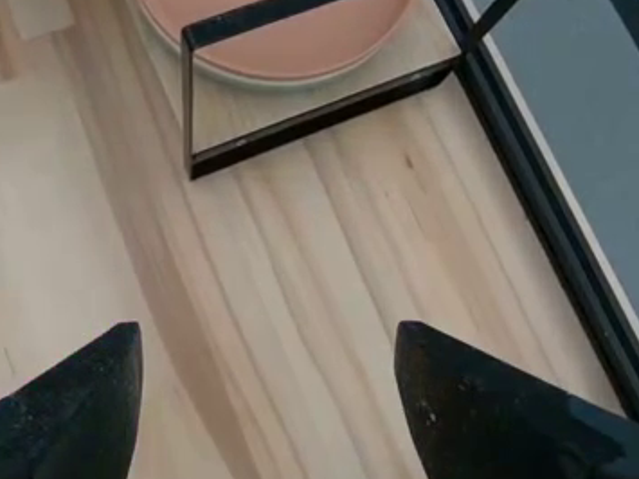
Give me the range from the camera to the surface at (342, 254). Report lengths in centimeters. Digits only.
41.4
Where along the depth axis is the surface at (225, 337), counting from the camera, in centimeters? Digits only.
38.4
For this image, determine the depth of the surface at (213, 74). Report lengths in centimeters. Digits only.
35.4
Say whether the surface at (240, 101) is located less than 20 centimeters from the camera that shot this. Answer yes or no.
no
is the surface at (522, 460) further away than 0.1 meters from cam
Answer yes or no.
no
